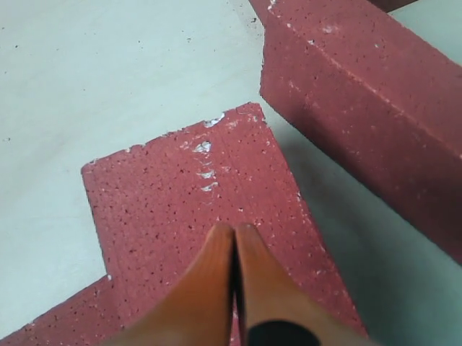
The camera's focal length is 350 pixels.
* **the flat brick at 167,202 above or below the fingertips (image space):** above
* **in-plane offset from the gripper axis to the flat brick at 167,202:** 1.5 inches to the left / 1.1 inches down
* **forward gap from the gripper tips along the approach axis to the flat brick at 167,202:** 3.4 inches
